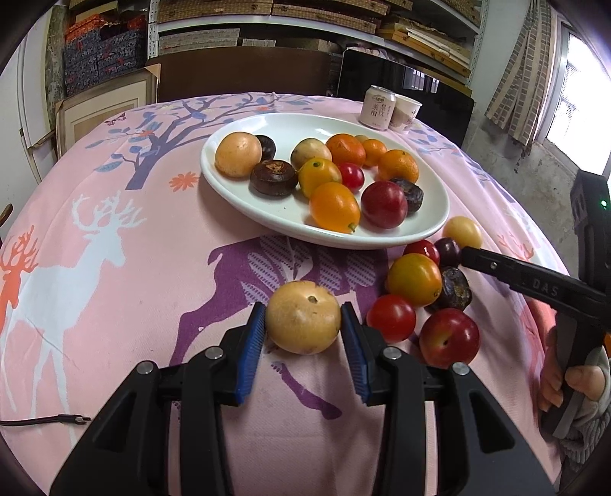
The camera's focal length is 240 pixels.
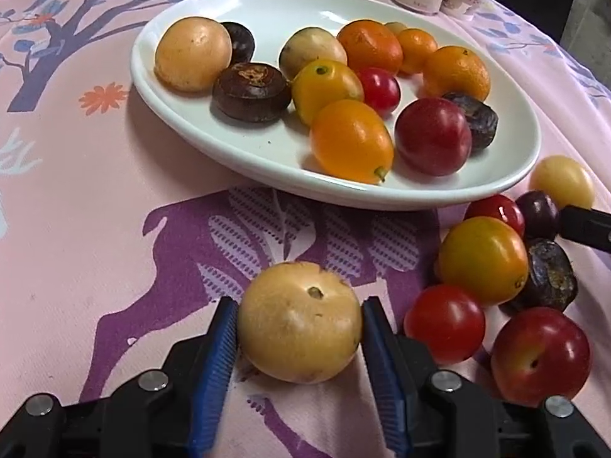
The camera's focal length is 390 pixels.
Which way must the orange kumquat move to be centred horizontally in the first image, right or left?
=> left
